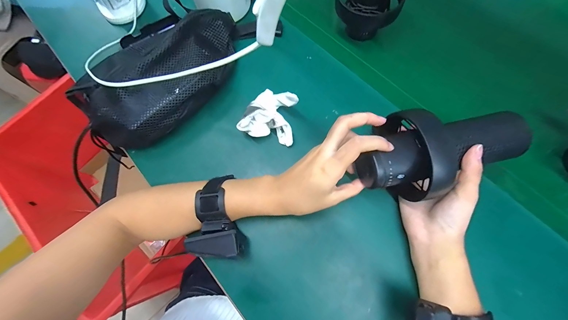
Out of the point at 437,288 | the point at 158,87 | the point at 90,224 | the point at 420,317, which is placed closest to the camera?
the point at 420,317

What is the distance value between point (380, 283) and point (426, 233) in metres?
0.082

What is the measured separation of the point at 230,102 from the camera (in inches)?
15.29

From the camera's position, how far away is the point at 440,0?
0.607 metres

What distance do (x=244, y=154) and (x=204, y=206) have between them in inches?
4.17

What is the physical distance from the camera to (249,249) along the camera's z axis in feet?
1.020

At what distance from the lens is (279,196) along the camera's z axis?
0.265 meters

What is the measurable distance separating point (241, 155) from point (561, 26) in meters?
0.697

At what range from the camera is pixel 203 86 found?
1.124 ft

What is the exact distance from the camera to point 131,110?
325 millimetres

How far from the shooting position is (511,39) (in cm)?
55.5

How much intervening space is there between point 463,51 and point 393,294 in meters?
0.382

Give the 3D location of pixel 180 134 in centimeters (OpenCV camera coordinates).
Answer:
(-15.9, -4.0, 36.9)

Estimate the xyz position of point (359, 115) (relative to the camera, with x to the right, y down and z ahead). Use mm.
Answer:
(80, -47, 254)

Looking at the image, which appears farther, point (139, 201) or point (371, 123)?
point (139, 201)

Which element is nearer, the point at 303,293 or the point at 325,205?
the point at 325,205

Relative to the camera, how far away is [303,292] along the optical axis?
0.986ft

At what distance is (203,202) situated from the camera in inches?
11.11

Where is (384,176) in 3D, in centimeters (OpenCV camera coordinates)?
(10.1, 1.7, 24.2)

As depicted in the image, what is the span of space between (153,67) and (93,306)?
46.2cm

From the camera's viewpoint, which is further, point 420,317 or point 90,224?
point 90,224

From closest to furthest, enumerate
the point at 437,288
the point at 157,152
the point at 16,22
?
the point at 437,288
the point at 157,152
the point at 16,22

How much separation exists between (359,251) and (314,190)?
0.113 m
